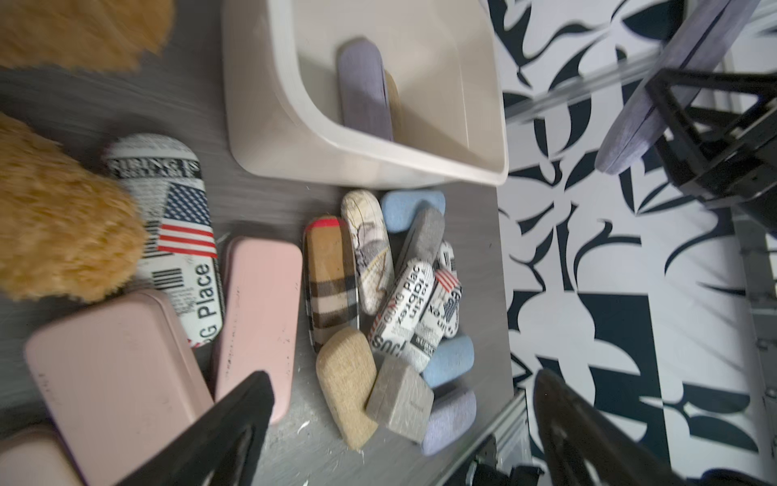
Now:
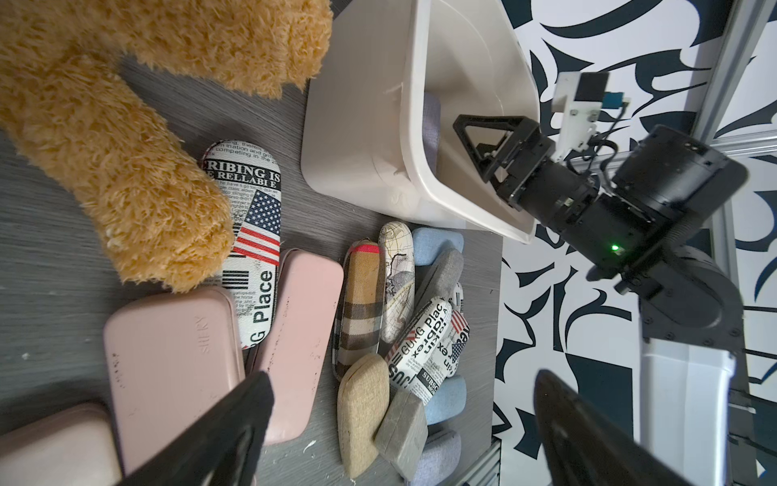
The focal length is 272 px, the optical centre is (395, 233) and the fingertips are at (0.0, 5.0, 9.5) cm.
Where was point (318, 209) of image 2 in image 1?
[264, 193]
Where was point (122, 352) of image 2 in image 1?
[48, 371]
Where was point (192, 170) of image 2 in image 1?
[65, 171]
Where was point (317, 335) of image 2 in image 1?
[281, 320]
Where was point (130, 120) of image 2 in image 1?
out of view
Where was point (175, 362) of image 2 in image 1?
[108, 371]
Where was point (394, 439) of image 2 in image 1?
[384, 406]
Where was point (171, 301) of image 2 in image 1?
[87, 312]
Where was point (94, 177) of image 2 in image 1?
out of view
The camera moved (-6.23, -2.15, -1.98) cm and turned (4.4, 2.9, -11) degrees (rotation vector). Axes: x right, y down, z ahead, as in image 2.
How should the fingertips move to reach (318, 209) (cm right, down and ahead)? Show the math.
In image 1: (264, 193)
Lens distortion: small
Corrected for the turn = (264, 193) rotated by (-4.4, -2.9, 11) degrees = (257, 187)
Shift in x = 257 − 318 = -61 px
Pixels from centre = 257 − 395 = -138 px
Depth = (focal length × move right − pixels from centre × move ahead) / shift = (272 × (-6.23) − (-138) × (-1.98)) / (-61) = (-1694.56 − 273.24) / (-61) = -1967.8 / (-61) = 32.3 cm
Right of the camera = (x − centre x) × depth / focal length = (318 − 395) × 32.3 / 272 = -9.1 cm
Down from the camera = (y − centre y) × depth / focal length = (209 − 233) × 32.3 / 272 = -2.8 cm
From the fingertips = (right, down, depth) − fingertips = (-9.1, -2.8, 32.3) − (0.0, 5.0, 9.5) = (-9.1, -7.8, 22.8) cm
Between the fingers? no
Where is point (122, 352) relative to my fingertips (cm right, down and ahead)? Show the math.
In image 1: (48, 371)
Lens distortion: small
Corrected for the turn = (48, 371) rotated by (-4.4, -2.9, 11) degrees = (-29, 330)
Shift in x = -29 − 122 = -151 px
Pixels from centre = -29 − 395 = -424 px
Depth = (focal length × move right − pixels from centre × move ahead) / shift = (272 × (-6.23) − (-424) × (-1.98)) / (-151) = (-1694.56 − 839.52) / (-151) = -2534.08 / (-151) = 16.8 cm
Right of the camera ≈ -17.0 cm
Down from the camera ≈ 6.9 cm
From the fingertips = (right, down, depth) − fingertips = (-17.0, 6.9, 16.8) − (0.0, 5.0, 9.5) = (-17.0, 1.9, 7.3) cm
Between the fingers? no
